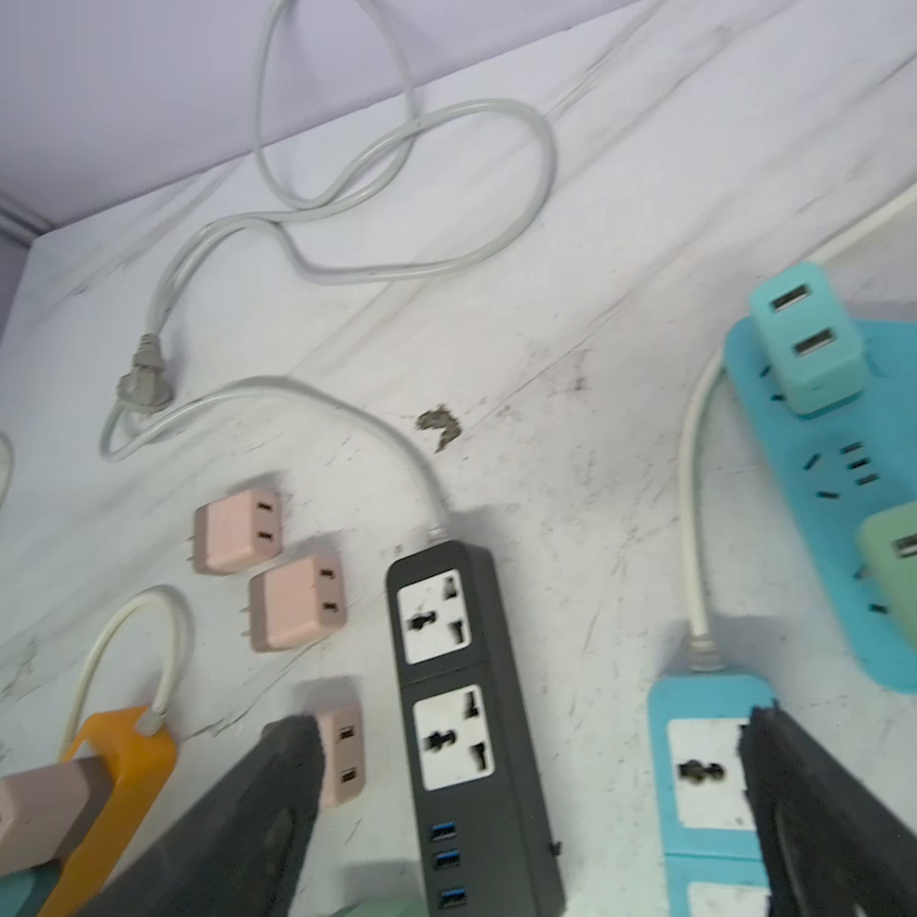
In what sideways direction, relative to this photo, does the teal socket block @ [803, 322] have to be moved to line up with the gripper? Left.
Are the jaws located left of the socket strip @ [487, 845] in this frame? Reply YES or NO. NO.
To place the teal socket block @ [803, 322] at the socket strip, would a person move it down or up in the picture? Down.
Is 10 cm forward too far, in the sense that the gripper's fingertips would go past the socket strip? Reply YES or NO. YES.
